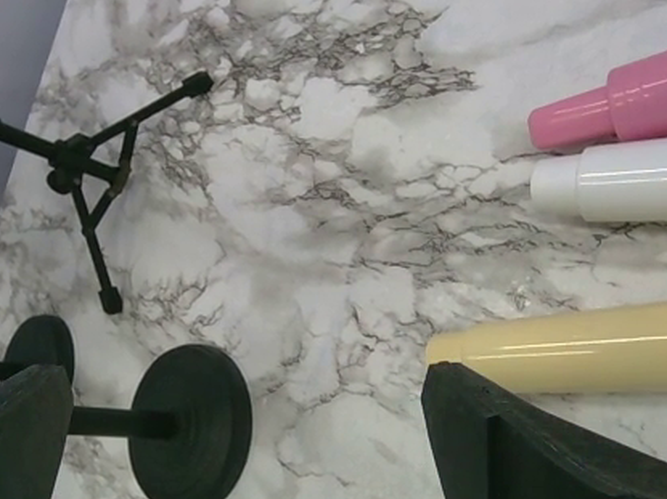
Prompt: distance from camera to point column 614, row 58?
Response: 30.2 centimetres

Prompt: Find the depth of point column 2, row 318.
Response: 61.7 centimetres

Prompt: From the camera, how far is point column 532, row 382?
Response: 25.9 centimetres

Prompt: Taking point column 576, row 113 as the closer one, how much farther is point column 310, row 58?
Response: 14.9 centimetres

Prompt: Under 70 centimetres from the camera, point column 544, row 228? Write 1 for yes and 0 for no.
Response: 1

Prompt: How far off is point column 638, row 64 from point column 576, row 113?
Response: 2.8 centimetres

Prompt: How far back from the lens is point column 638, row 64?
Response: 26.6 centimetres

